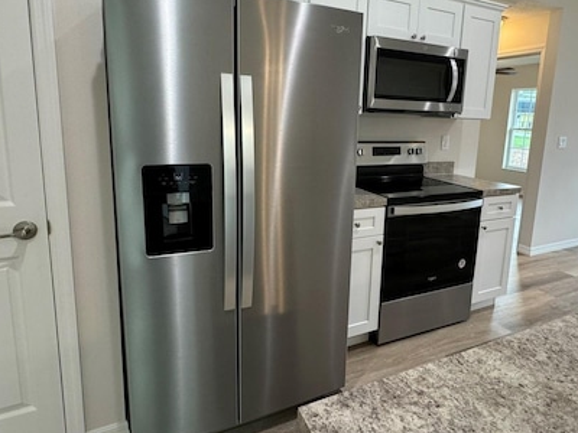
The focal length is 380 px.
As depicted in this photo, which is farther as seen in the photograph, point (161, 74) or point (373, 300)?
point (373, 300)

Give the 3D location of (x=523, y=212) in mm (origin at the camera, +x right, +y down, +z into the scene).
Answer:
(2527, -51, 3917)

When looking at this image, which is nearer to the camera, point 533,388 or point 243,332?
point 533,388

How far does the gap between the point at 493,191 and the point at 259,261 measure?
5.81ft

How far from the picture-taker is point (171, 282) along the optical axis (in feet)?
4.95

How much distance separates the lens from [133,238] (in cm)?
144

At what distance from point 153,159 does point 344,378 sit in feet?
4.73

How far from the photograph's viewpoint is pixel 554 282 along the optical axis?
3352mm

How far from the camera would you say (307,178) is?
1.60 m

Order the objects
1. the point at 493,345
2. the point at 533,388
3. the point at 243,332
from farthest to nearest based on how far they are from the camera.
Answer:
the point at 243,332
the point at 493,345
the point at 533,388

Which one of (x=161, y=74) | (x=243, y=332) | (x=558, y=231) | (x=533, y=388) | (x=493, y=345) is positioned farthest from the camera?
(x=558, y=231)

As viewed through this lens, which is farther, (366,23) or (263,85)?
(366,23)

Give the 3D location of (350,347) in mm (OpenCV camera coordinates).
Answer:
(402, 812, 2492)

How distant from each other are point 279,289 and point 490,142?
698 cm

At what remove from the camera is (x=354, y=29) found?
4.96 ft

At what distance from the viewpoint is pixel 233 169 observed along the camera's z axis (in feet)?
4.75

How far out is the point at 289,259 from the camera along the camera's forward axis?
1.67 meters

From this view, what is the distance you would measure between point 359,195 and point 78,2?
5.04 feet

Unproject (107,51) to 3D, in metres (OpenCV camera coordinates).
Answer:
(-0.59, -0.55, 1.24)

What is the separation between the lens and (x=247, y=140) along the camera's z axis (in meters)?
1.44

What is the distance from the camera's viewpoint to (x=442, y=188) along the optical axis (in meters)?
2.44

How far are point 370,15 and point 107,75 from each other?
1.62 meters

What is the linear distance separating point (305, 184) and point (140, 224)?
65cm
